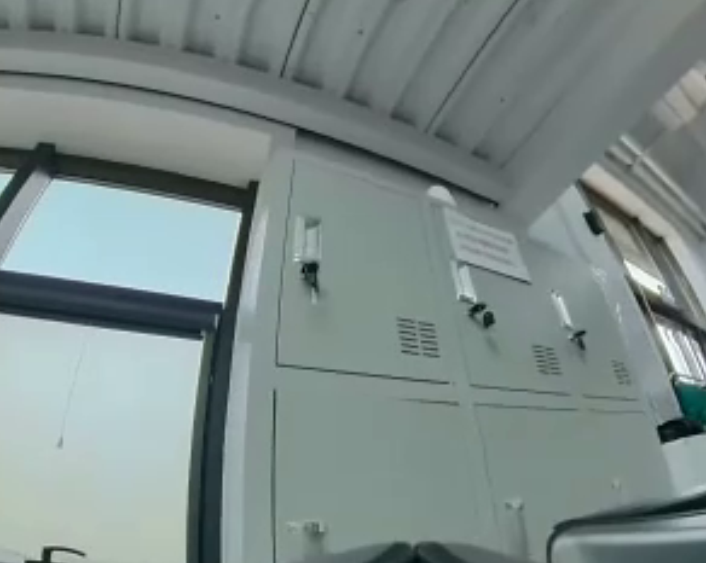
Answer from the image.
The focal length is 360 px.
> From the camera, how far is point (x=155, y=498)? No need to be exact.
82 centimetres
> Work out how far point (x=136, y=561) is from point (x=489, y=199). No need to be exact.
211 centimetres
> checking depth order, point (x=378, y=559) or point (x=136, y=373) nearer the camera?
Point (x=378, y=559)
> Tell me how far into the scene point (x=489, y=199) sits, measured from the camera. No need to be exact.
190 centimetres
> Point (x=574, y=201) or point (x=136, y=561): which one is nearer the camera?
Point (x=136, y=561)
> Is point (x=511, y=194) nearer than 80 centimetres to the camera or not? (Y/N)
N
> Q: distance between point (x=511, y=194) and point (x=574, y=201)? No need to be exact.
122 centimetres
